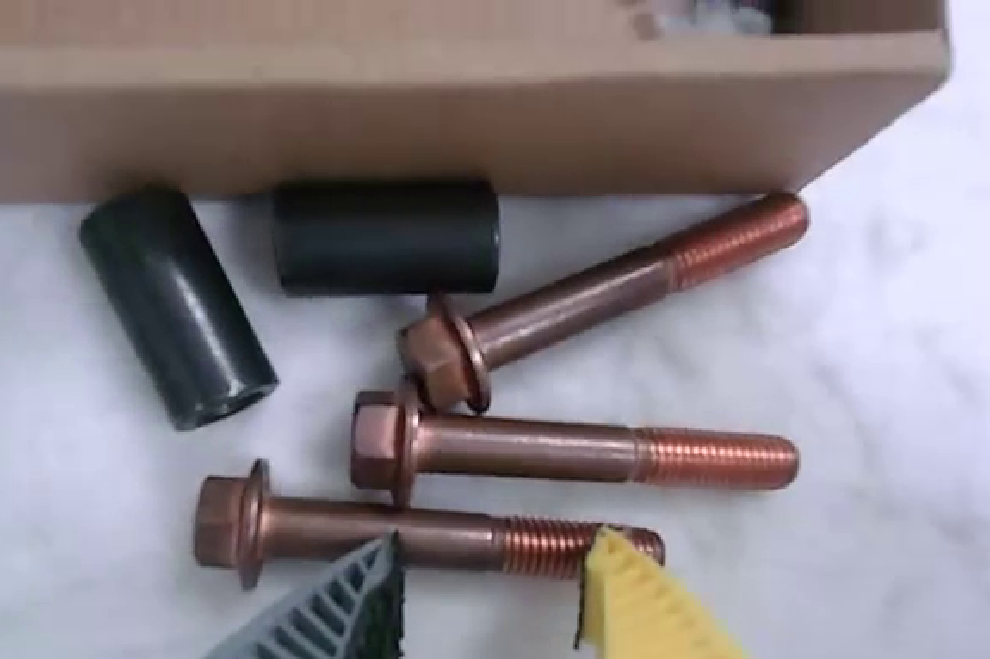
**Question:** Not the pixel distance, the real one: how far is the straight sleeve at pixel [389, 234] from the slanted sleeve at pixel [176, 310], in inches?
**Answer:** roughly 1.8 in

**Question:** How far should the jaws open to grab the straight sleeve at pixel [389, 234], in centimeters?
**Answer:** 2.3 cm wide.

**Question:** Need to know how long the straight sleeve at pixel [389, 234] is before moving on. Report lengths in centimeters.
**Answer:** Roughly 4.7 cm.

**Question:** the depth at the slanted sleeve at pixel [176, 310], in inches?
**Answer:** Estimated at 6.2 in.

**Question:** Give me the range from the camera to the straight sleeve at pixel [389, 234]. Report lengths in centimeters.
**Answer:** It's 16.0 cm away.

